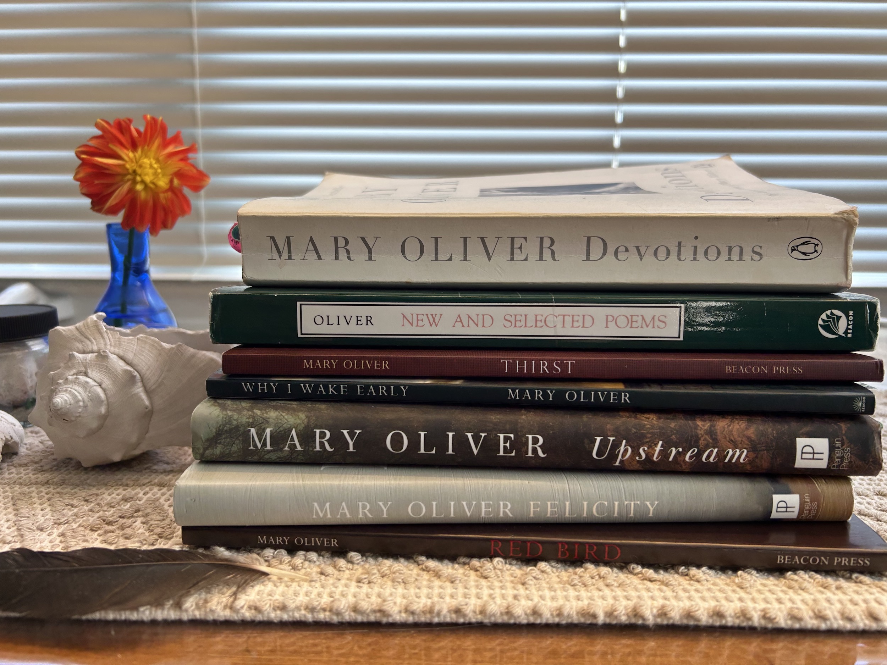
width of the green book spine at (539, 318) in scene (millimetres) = 17
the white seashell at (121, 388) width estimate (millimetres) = 74
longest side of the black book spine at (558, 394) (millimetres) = 213
